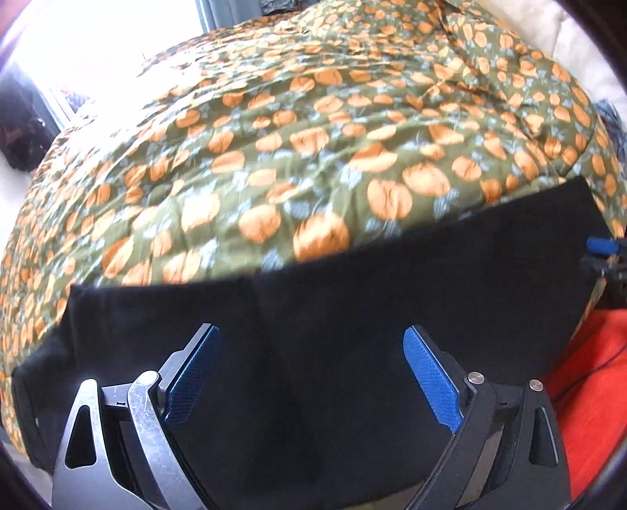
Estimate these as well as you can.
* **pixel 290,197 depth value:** 216 millimetres.
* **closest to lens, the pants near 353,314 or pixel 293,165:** The pants near 353,314.
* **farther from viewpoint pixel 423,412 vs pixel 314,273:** Pixel 314,273.
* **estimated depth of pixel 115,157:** 302 millimetres.
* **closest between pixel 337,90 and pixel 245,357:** Pixel 245,357.
